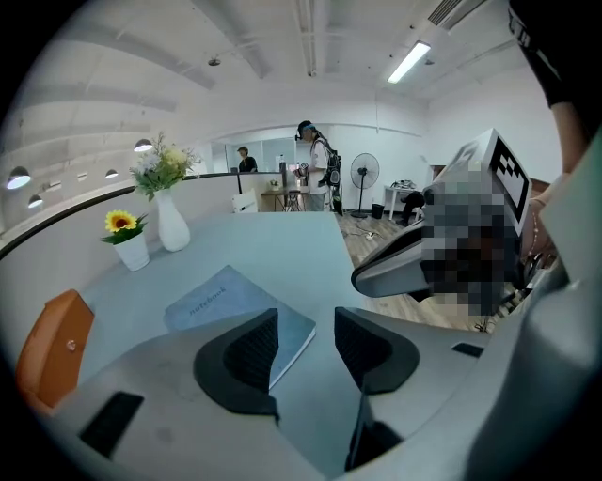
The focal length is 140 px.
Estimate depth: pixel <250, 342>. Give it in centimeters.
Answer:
6.1
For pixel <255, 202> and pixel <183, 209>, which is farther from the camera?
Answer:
pixel <255, 202>
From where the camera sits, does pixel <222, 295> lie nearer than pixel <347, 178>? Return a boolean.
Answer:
True
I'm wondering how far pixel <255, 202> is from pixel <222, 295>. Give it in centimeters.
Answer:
114.4
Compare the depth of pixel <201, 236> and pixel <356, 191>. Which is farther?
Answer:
pixel <356, 191>
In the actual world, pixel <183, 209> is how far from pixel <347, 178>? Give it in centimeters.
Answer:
327.1
